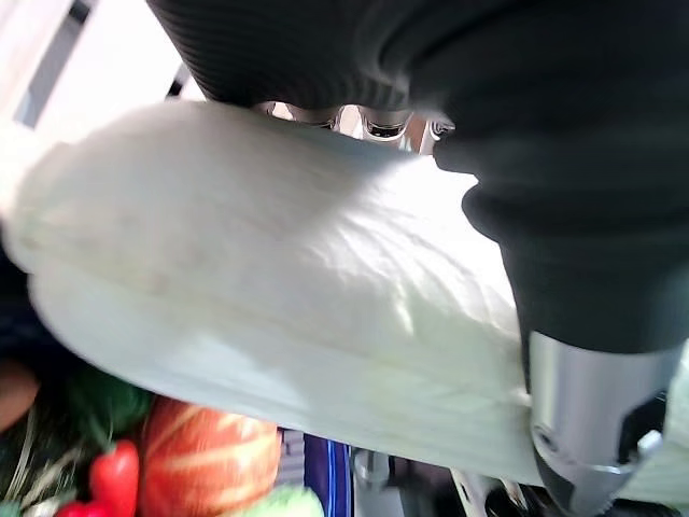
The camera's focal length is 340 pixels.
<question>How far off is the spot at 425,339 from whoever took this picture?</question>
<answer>3.3 in</answer>
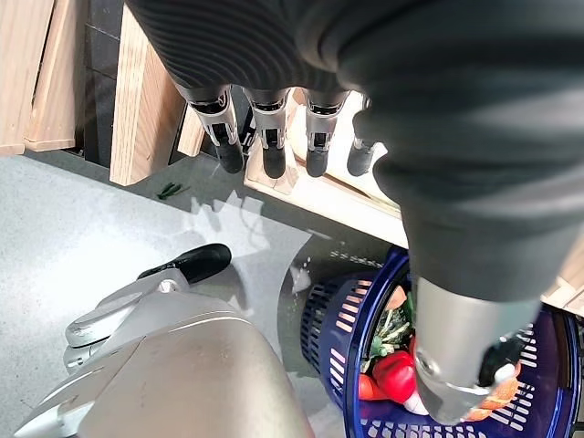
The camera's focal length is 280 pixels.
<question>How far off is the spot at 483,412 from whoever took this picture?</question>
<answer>20.3 in</answer>
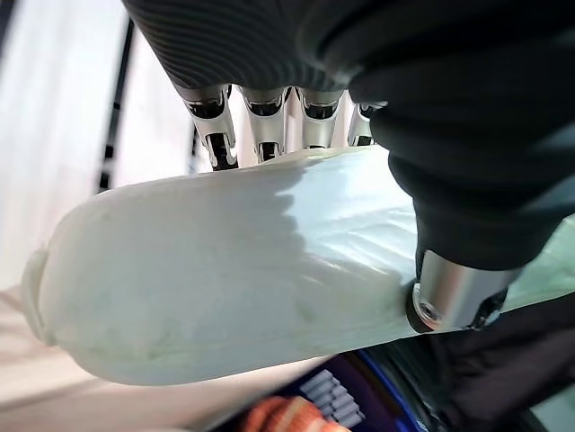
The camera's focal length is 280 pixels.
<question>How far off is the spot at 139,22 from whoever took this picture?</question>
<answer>2.4 in</answer>
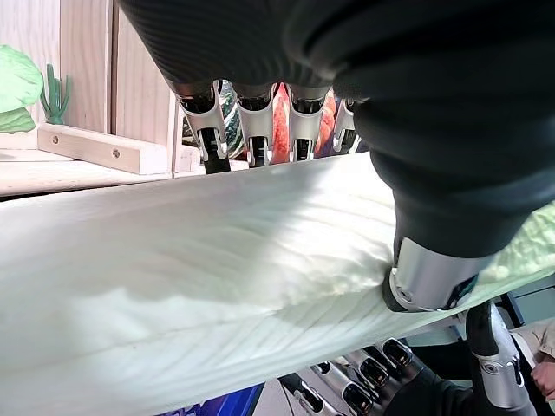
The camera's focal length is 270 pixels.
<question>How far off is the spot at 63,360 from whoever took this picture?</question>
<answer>3.2 in</answer>
